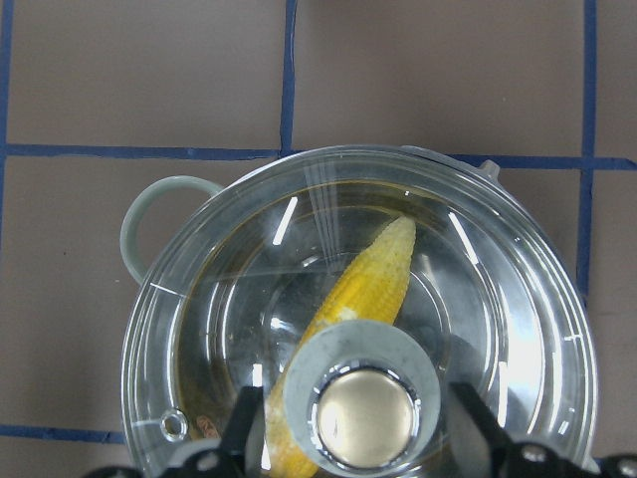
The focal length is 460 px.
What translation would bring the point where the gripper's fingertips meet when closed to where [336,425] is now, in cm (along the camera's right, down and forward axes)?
(-0.6, 1.3, 1.7)

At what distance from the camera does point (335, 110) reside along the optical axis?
37.6 cm

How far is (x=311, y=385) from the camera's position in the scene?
0.193 metres

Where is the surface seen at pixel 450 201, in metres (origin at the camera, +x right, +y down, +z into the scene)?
(0.069, -0.019, 0.253)

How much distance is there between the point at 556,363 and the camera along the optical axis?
243 millimetres

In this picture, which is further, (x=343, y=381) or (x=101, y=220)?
(x=101, y=220)

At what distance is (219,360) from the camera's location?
283mm

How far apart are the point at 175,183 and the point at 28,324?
0.237 metres

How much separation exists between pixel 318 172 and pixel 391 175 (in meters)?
0.039

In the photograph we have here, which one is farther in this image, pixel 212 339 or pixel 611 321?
pixel 611 321

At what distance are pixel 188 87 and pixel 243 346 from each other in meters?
0.219

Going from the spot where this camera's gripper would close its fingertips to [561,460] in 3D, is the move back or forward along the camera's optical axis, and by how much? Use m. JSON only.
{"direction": "back", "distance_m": 0.046}

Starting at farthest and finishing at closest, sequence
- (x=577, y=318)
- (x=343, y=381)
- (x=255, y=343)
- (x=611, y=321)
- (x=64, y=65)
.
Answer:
(x=64, y=65), (x=611, y=321), (x=255, y=343), (x=577, y=318), (x=343, y=381)

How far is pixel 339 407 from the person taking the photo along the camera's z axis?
17.7cm

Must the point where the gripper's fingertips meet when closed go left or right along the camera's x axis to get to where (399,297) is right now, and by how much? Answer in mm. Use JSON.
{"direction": "right", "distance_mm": 36}

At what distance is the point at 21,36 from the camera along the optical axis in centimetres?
39.0

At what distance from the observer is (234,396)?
11.27 inches

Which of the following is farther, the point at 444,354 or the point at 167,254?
the point at 444,354

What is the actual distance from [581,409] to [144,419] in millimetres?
227

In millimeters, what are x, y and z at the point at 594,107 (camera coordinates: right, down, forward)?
(215, -103, 365)

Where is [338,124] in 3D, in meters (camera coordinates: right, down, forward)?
(0.012, -0.091, 0.376)

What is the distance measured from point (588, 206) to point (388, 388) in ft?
0.903

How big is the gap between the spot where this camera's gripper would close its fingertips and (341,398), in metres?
0.019

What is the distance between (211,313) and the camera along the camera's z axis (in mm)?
276

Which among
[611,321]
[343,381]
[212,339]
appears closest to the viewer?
[343,381]

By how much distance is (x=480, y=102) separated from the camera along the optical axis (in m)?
0.369
